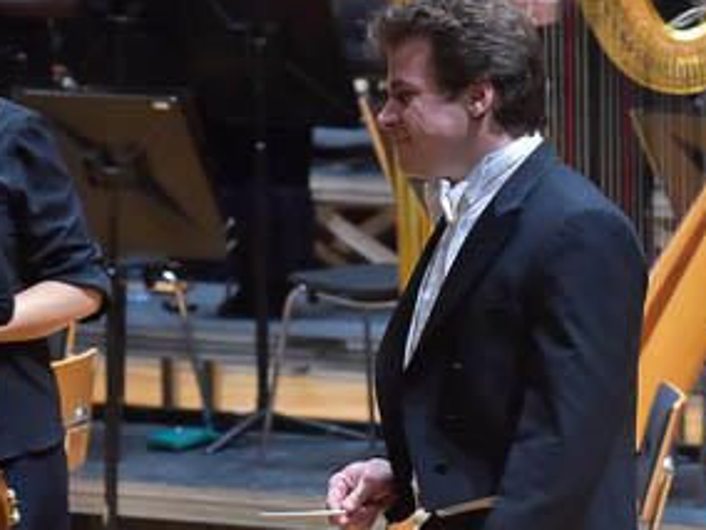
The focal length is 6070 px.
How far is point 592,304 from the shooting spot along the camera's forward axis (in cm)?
680

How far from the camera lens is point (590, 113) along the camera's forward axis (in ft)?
35.8

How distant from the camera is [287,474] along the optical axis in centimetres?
1422

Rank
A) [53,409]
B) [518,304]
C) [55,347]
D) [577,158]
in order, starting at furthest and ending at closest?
[55,347]
[577,158]
[53,409]
[518,304]

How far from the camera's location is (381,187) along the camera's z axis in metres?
17.3

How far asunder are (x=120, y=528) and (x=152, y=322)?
1.85m

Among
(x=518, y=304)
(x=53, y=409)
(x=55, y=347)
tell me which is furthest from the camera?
(x=55, y=347)

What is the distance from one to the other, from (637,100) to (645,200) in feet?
1.74

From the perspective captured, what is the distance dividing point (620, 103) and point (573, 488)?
14.0 ft

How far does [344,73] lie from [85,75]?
43.1 inches

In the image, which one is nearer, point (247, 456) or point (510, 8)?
point (510, 8)

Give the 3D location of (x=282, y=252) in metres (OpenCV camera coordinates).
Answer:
(-0.18, -0.03, 15.65)

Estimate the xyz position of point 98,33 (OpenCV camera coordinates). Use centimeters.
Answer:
(-62, -56, 1470)

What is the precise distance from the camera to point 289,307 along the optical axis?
14.5 m

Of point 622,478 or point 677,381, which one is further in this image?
point 677,381

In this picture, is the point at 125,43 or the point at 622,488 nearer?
the point at 622,488

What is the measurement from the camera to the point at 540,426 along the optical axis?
6.76 m

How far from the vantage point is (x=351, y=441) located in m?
14.9

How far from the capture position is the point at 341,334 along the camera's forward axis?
15.5m

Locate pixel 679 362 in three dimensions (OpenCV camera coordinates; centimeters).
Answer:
(60, 18, 1105)

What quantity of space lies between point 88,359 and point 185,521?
110 inches

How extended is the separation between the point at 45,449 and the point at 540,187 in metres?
1.72

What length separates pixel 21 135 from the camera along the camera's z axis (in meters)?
8.70
